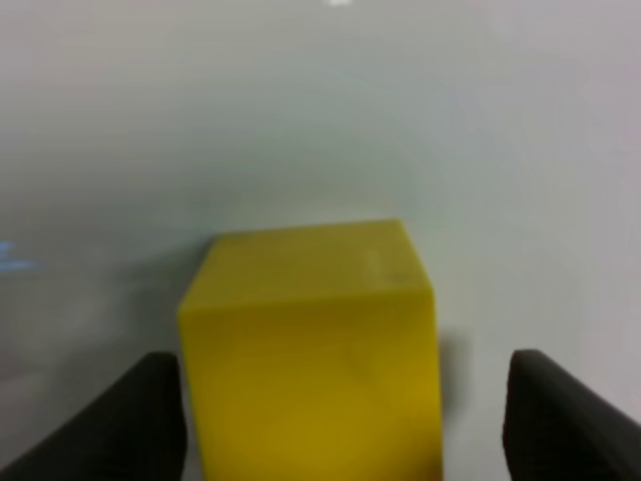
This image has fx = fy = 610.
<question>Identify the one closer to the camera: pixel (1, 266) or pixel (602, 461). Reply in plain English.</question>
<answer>Pixel (602, 461) is closer to the camera.</answer>
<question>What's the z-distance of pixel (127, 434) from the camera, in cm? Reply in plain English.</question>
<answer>I'd estimate 9.3 cm.</answer>
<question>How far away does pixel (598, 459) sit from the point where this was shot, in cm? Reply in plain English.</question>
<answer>It's 8.3 cm away.</answer>
